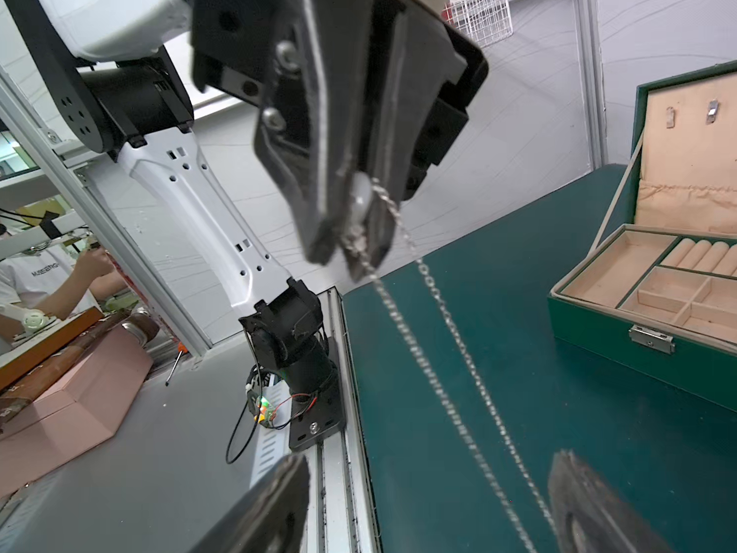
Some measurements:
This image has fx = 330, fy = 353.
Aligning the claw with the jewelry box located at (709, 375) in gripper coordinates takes 24.4cm to the right and 10.0cm down.
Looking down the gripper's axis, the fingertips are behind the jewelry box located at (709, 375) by 16.1cm.
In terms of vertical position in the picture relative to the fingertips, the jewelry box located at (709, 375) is further up.
